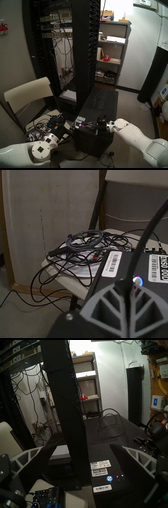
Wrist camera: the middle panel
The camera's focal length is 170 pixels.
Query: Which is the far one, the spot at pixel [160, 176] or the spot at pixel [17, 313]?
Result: spot at pixel [17, 313]
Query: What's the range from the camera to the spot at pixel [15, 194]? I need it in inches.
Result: 38.9
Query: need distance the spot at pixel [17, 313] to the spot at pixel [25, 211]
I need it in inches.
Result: 23.3
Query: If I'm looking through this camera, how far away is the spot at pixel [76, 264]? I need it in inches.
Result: 21.1
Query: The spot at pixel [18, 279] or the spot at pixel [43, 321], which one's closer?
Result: spot at pixel [43, 321]
